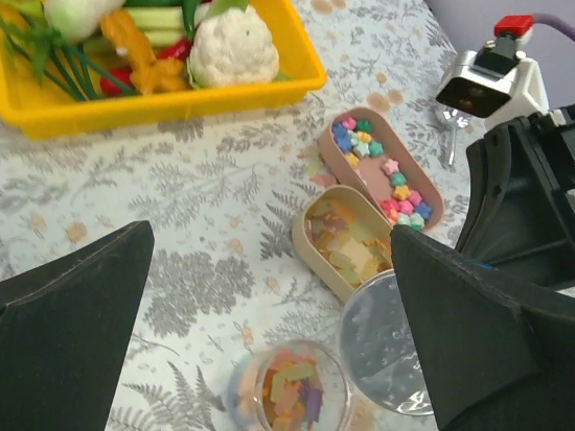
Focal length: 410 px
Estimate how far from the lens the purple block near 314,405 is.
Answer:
36.9 cm
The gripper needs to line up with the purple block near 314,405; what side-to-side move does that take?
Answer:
3.8 cm to the right
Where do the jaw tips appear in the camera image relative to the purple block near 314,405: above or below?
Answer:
above
